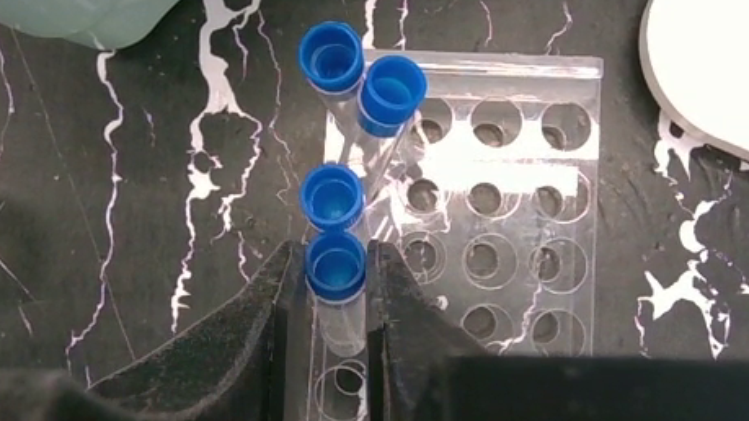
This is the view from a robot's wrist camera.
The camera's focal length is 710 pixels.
If I'm looking through this camera, how far away is the blue-capped thin tube @ (338,266) (cm)? Roughly is fine. Just the number.
14

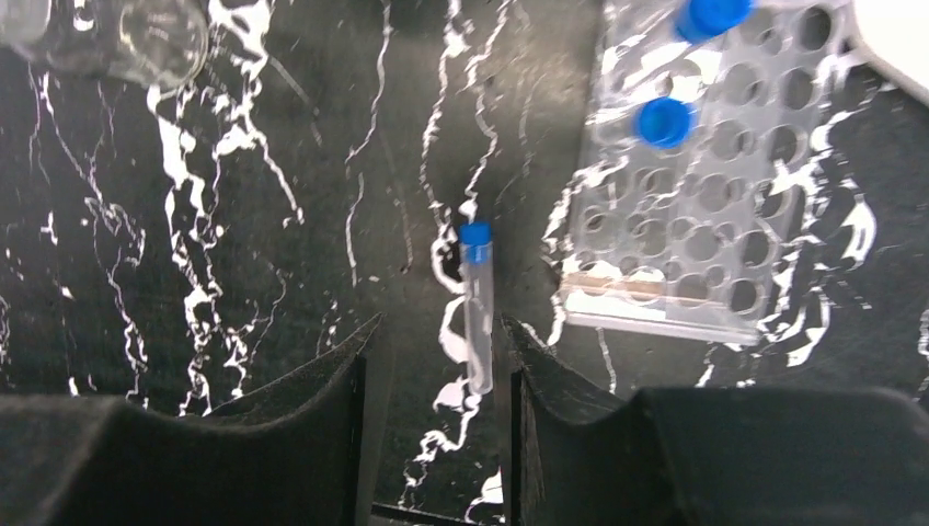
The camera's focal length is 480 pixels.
If I'm looking through this camera, how far away is the loose blue-capped tube @ (474,318) (cm)? Roughly is fine. Just the number.
23

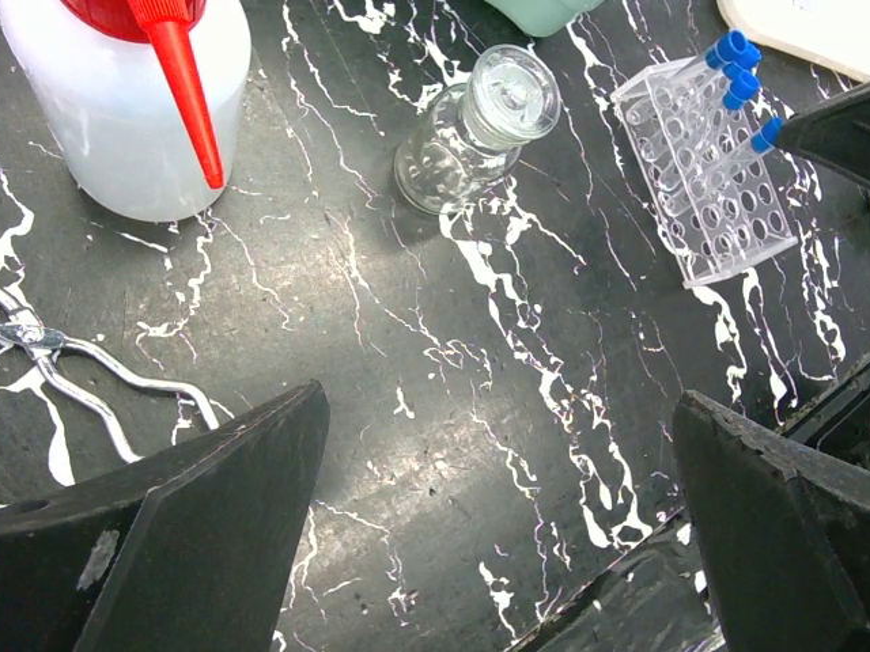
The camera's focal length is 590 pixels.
If I'm looking through this camera, how far away is the squeeze bottle @ (102,122) (cm)? Roughly is fine. Just the number.
16

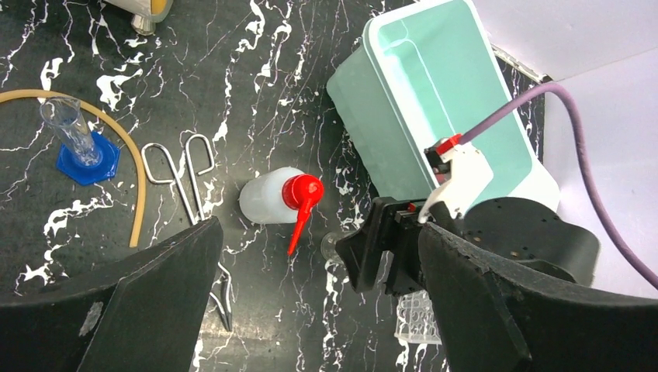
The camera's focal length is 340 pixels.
If I'm looking through this camera, how far away is the yellowish tubing @ (140,177) (cm)? Roughly is fine. Just the number.
37

